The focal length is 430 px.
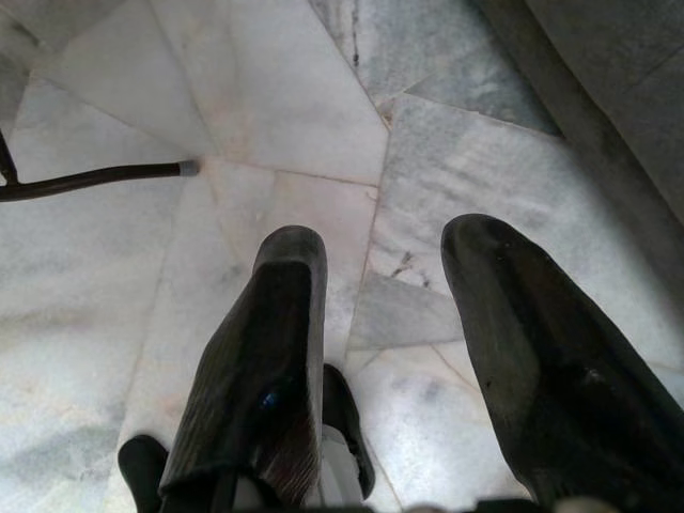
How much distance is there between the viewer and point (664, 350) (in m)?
0.650

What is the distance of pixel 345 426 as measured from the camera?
0.597 m

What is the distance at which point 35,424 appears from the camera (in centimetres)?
68.3

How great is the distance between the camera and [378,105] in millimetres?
714

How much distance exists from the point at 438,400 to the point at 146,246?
52.2cm

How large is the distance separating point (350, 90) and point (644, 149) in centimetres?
44.0

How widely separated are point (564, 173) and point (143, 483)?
794 millimetres

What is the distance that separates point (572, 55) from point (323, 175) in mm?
379

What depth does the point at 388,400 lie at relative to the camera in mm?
651

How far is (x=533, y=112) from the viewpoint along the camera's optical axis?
2.290 feet

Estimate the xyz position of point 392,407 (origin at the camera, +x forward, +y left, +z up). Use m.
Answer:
(0.649, -0.073, -0.231)

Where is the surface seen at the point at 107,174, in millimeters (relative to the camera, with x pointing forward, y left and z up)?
(615, 340, 114)

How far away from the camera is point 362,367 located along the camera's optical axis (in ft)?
2.163

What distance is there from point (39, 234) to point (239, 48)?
1.528 ft

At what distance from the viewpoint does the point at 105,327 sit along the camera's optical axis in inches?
27.29

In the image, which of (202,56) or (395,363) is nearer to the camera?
(395,363)

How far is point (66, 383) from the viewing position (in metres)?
0.687

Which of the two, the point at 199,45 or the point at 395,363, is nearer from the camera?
the point at 395,363

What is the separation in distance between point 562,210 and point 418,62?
1.103 feet

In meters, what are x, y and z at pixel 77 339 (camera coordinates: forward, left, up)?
(0.694, 0.431, -0.138)
